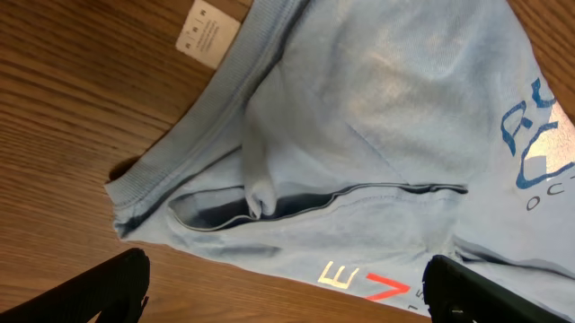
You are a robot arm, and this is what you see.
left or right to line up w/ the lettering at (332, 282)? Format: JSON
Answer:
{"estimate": "right"}
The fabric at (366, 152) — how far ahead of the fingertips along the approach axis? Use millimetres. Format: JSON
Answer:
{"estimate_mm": 99}
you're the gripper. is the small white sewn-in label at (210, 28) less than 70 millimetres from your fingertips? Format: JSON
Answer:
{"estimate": false}
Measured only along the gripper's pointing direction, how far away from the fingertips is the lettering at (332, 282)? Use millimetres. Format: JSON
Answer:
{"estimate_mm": 118}
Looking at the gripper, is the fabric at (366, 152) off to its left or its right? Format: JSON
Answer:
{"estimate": "right"}
